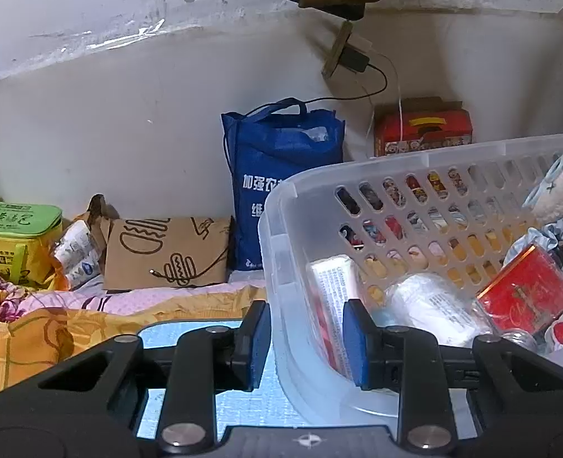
In this image, the spot at pixel <273, 12> is behind the spot at pixel <398, 182> by roughly 57.4 cm.
The estimated distance from the spot at pixel <57, 165> to the spot at pixel <238, 170> is 46.8 cm.
The picture puts the spot at pixel <128, 43> at a depth of 82.1 cm.
In camera coordinates, the spot at pixel <57, 165> has a depth of 91.8 cm.
As the crow flies, the spot at pixel <128, 43> to the spot at pixel <273, 12> is 33.5 cm.
